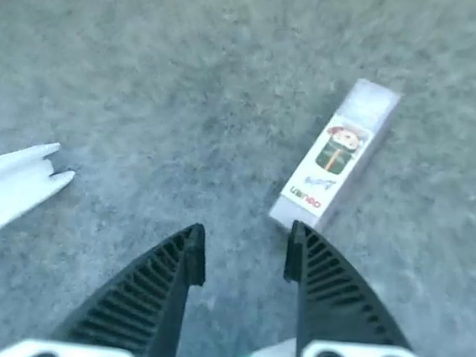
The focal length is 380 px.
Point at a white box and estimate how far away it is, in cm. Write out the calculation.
Pixel: (341, 152)
Edge pixels: (290, 228), (384, 87)
Size in the image = √((384 − 290)² + (228 − 87)²) = 169 px
True size ≈ 6.3 cm
Distance from the camera = focal length × true size ÷ size in the image = 380 × 6.3 ÷ 169 = 14.2 cm
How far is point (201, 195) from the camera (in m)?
0.152
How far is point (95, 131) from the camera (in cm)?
18.2
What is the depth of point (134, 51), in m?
0.199
